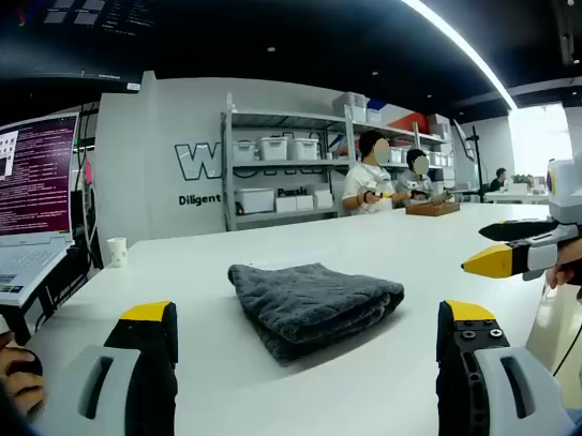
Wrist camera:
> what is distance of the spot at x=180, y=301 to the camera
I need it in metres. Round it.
0.4
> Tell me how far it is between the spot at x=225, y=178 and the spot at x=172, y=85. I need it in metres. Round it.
1.5
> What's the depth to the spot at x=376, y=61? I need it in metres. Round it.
2.5
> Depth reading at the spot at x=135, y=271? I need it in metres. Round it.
0.5
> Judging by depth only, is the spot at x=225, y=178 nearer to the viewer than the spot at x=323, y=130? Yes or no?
yes
